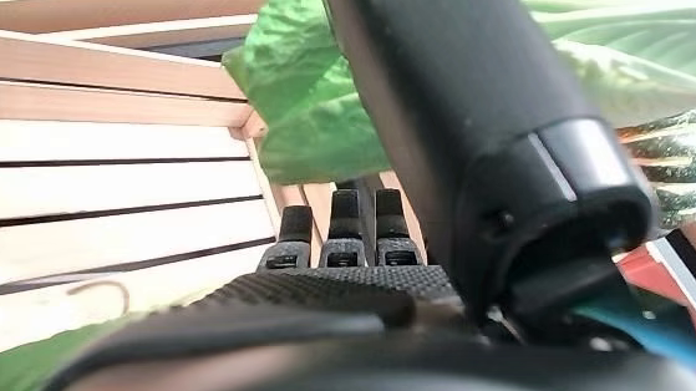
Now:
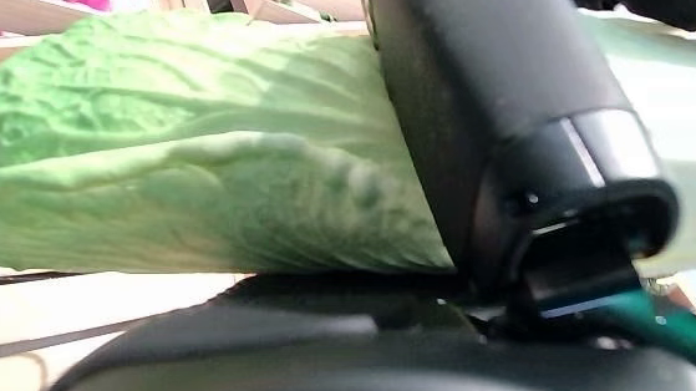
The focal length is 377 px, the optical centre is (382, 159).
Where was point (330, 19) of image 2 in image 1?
out of view
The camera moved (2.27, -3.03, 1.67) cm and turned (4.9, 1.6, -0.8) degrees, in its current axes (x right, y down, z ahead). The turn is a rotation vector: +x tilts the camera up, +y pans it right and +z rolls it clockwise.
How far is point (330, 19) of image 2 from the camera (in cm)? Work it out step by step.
Match in image 1: out of view, so can't triangulate
Depth ~ 66.7 cm
